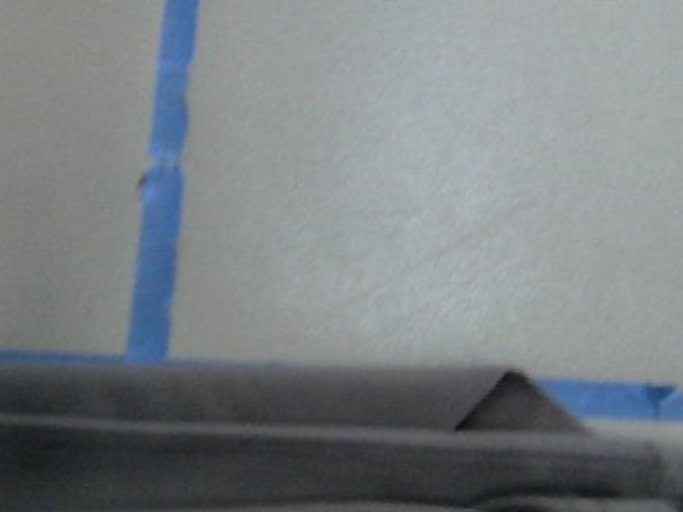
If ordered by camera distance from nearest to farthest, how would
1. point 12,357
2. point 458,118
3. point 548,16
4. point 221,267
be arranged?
point 12,357 → point 221,267 → point 458,118 → point 548,16

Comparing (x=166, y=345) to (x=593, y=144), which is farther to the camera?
(x=593, y=144)

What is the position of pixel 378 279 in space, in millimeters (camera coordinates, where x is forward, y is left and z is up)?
(208, -10, -6)

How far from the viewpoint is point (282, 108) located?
230mm

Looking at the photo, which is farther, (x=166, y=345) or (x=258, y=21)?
(x=258, y=21)

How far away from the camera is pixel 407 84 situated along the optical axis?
0.243 meters

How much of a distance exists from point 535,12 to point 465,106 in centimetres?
5.1

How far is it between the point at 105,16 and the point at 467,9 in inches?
4.48

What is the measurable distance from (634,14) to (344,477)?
0.191 metres

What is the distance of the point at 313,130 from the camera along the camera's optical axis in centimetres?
22.8

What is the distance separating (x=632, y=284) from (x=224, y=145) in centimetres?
12.0

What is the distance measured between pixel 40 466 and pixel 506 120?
16.2 cm

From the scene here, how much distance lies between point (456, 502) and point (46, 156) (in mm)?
137

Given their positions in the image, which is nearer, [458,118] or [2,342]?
[2,342]

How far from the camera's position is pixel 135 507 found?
16.9cm

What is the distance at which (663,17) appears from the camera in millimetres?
277

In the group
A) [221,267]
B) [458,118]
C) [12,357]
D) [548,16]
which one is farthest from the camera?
[548,16]

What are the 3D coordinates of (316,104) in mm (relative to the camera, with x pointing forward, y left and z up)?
(233, 7, 44)

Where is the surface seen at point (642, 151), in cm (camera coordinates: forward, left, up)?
(24.6, -9.2, 3.2)

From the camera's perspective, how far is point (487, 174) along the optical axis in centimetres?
23.1

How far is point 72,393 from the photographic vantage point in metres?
0.178

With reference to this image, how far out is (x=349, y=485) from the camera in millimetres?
177

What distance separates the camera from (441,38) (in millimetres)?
255
